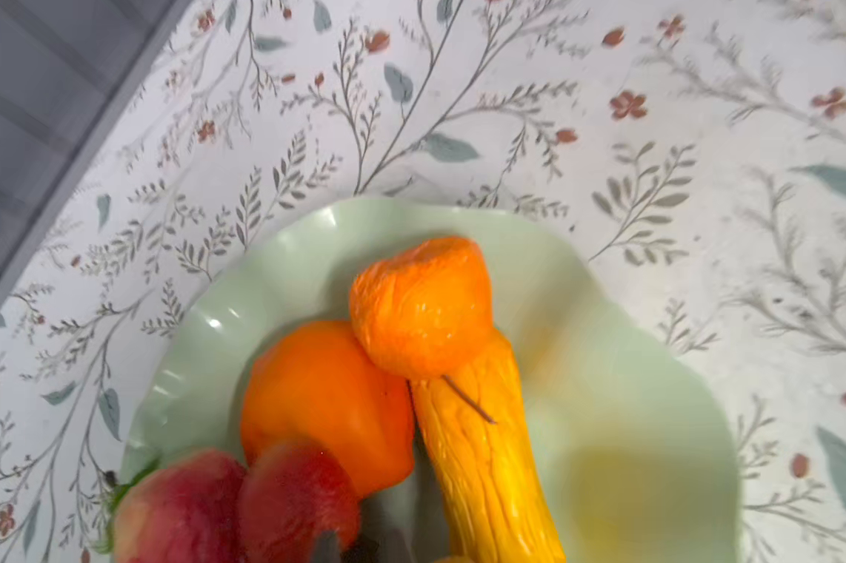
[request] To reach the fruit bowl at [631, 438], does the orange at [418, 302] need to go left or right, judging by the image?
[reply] Right.
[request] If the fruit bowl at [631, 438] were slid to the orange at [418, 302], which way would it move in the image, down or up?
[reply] Up.
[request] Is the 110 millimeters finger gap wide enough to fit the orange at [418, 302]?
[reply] Yes.
